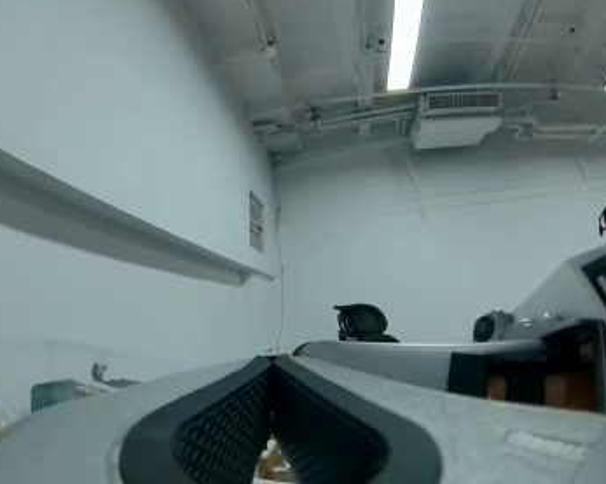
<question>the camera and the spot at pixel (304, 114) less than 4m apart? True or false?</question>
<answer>true</answer>
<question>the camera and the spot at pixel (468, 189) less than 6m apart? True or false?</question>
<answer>true</answer>
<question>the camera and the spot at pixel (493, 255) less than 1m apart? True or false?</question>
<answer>false</answer>
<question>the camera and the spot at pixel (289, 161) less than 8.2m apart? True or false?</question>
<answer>true</answer>
